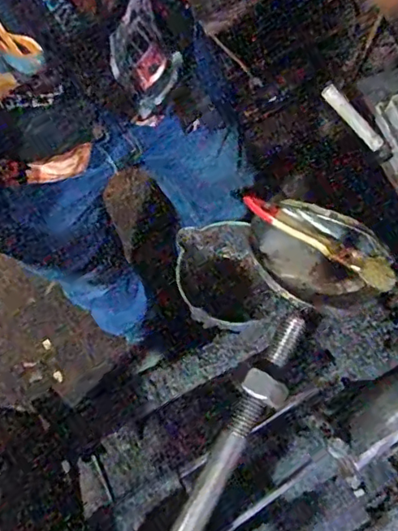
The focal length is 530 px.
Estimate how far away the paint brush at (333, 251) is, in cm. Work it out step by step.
Opposite edges: (242, 198), (395, 282)
Actual size across the line of sight ≈ 18.5 cm
Apparent size = √((395 - 242)² + (282 - 198)²) = 175 px
Depth = focal length × actual size / apparent size = 530 × 18.5 / 175 = 56.0 cm
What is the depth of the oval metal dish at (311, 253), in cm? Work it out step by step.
Opposite edges: (248, 242), (396, 277)
Actual size across the line of sight ≈ 15.6 cm
Apparent size = √((396 - 248)² + (277 - 242)²) = 152 px
Depth = focal length × actual size / apparent size = 530 × 15.6 / 152 = 54.4 cm
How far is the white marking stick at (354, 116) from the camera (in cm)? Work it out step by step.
Opposite edges: (324, 87), (381, 149)
Actual size across the line of sight ≈ 11.0 cm
Apparent size = √((381 - 324)² + (149 - 87)²) = 84 px
Depth = focal length × actual size / apparent size = 530 × 11.0 / 84 = 69.4 cm
